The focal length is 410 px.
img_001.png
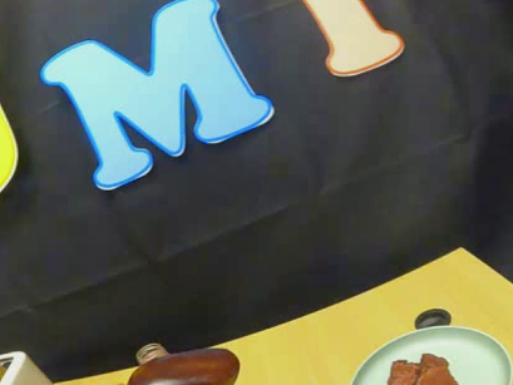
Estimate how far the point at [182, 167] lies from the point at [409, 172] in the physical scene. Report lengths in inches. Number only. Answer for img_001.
16.5
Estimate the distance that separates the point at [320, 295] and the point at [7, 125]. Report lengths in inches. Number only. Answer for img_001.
28.1
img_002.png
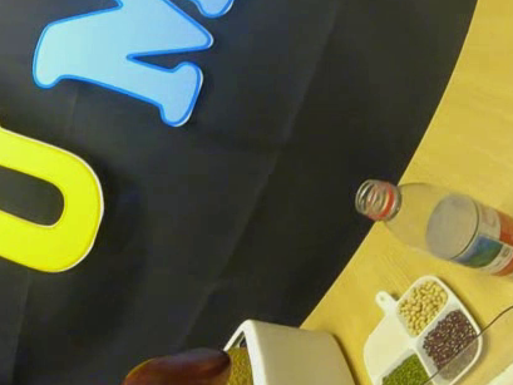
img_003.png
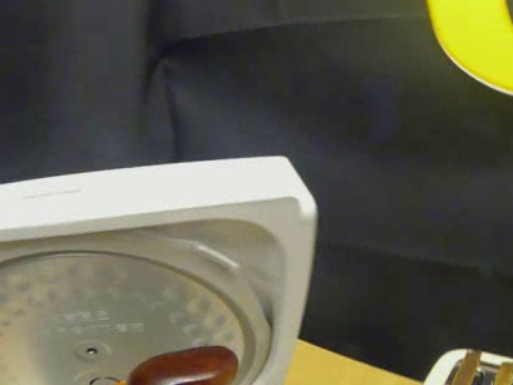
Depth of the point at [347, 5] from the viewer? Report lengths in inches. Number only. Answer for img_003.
22.1
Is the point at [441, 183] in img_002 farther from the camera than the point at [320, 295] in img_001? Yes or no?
no
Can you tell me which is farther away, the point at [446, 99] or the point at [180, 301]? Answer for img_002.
point at [180, 301]
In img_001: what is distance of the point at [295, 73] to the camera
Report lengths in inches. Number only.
27.5
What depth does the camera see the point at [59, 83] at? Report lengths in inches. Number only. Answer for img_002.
24.3
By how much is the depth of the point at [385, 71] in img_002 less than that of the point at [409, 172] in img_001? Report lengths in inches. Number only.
3.9
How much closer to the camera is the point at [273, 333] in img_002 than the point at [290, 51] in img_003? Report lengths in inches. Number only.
3.4
